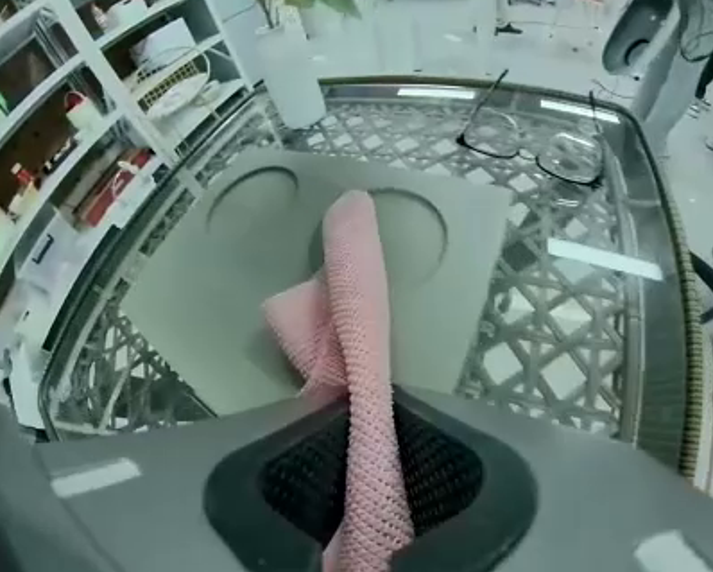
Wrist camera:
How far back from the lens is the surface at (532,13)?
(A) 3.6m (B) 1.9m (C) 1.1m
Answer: B
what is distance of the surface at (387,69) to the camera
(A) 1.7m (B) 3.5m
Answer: A
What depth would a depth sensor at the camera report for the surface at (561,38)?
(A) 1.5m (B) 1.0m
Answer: A
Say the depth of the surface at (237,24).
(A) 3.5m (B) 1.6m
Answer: B
